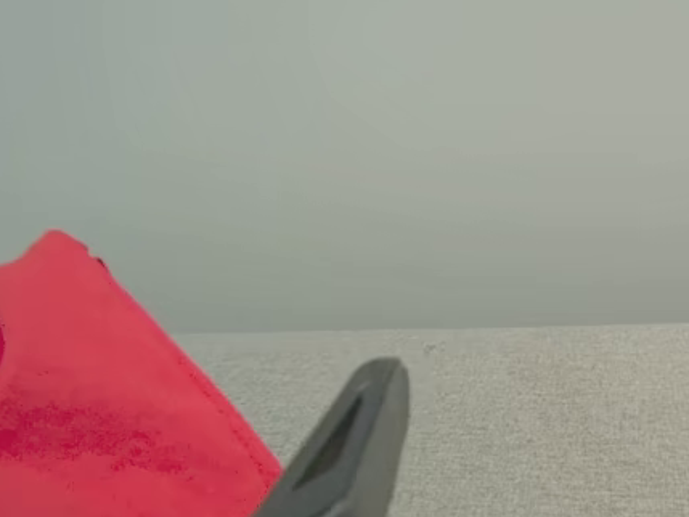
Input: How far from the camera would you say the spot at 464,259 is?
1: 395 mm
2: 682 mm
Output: 2
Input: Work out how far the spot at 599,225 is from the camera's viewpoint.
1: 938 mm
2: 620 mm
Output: 2
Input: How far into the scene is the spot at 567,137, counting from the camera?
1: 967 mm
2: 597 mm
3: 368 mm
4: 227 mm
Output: 2
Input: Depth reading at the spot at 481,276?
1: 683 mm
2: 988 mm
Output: 1
